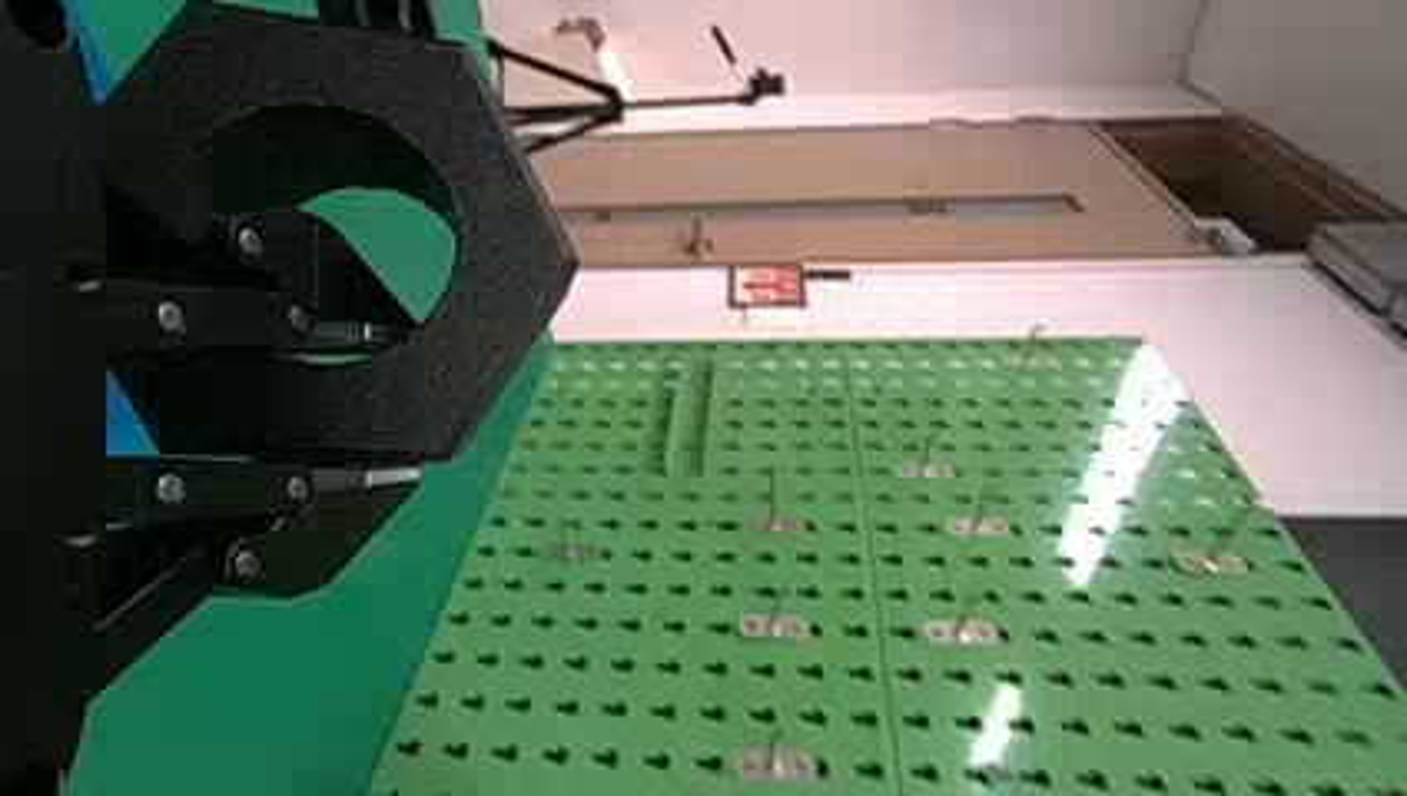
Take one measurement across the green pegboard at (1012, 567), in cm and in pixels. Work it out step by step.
Physical span ≈ 98.4 cm
Opposite edges: (466, 567), (1309, 567)
Apparent span = 1309 − 466 = 843 px
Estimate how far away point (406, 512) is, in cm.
75.0
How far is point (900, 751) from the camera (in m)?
0.673
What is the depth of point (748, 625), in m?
0.790
